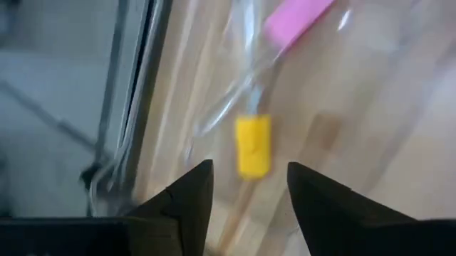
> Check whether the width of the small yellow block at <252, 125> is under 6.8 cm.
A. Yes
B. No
A. Yes
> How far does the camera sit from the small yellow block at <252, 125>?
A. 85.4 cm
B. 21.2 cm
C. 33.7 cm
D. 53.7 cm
B. 21.2 cm
